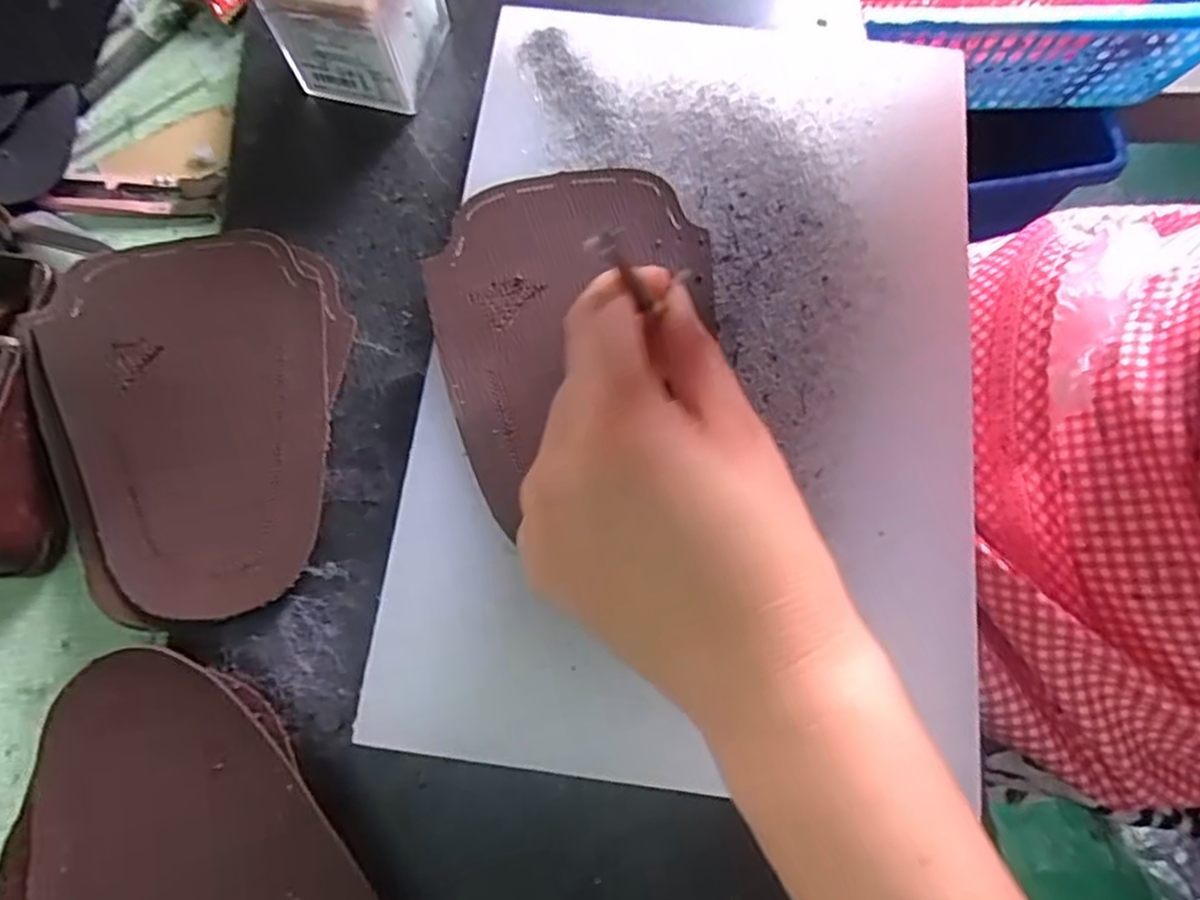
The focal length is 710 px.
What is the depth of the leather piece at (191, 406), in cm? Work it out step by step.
Endpoints: (191, 239), (191, 624)
Real size ≈ 15.1 cm
Size in the image = 624 - 239 = 385 px
Distance from the camera = focal length × real size / size in the image = 710 × 15.1 / 385 = 27.8 cm
